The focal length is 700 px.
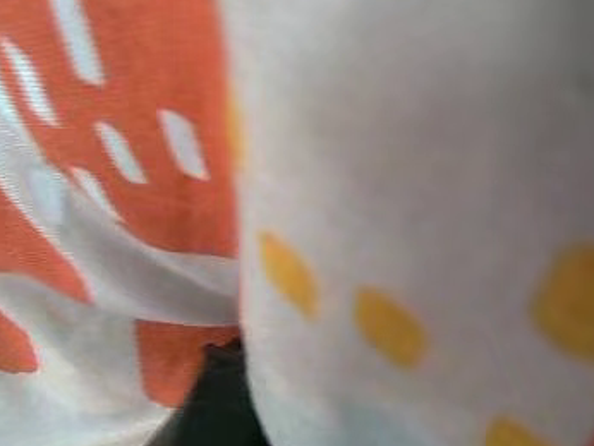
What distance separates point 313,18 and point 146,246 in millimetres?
34

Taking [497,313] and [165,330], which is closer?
[497,313]

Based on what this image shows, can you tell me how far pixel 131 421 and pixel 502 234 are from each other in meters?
0.067

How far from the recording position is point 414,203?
6.7 centimetres

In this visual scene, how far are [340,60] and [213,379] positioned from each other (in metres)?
0.038

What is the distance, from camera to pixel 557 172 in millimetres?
61

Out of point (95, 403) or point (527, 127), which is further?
point (95, 403)

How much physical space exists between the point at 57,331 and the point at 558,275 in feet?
0.247

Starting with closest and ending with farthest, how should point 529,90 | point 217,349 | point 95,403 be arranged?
point 529,90 → point 217,349 → point 95,403

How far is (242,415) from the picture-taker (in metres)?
0.074

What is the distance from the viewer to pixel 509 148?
0.062m

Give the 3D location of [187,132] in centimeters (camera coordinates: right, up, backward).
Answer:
(-1.0, 0.9, -6.9)

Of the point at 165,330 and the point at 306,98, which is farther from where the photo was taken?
the point at 165,330

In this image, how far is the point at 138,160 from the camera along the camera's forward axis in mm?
73

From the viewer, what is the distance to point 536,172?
2.42 inches

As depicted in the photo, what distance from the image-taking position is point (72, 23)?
68mm

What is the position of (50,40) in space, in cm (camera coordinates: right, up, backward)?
(-2.3, 1.7, -7.0)

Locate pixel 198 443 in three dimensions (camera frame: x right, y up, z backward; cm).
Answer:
(-1.0, -2.3, -7.4)

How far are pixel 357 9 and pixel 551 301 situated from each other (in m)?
0.033

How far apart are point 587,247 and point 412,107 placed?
21 millimetres

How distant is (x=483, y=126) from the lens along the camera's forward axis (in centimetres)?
6.3

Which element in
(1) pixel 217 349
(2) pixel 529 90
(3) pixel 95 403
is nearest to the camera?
(2) pixel 529 90

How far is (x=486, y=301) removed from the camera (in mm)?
67
